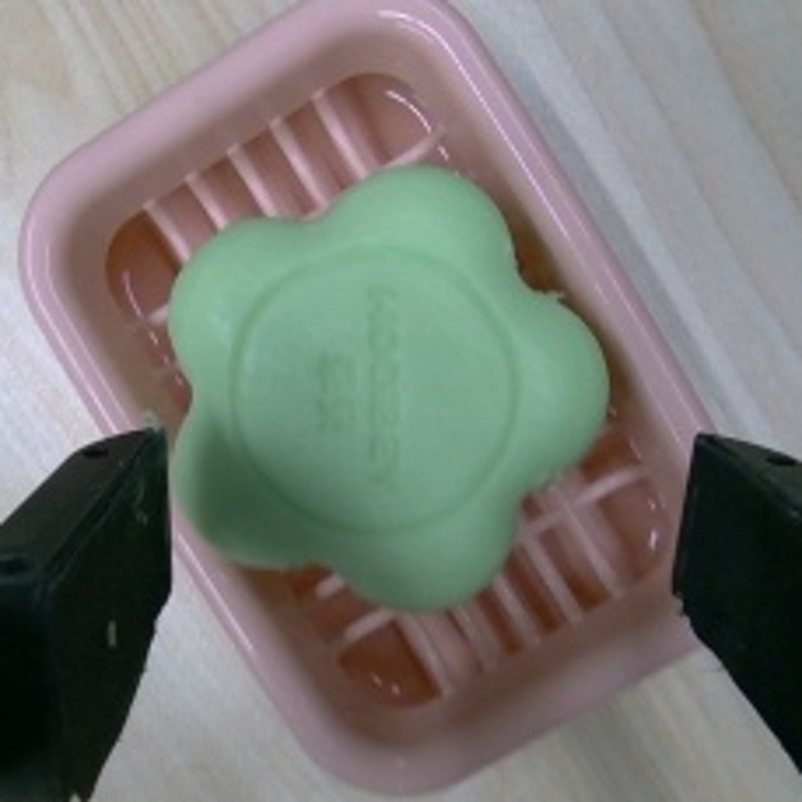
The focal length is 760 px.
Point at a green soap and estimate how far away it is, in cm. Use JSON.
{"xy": [397, 376], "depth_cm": 10.5}
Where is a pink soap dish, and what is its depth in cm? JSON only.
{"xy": [362, 89], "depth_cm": 13.4}
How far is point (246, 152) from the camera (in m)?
0.13
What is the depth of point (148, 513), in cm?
8.9
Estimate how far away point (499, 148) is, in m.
0.12
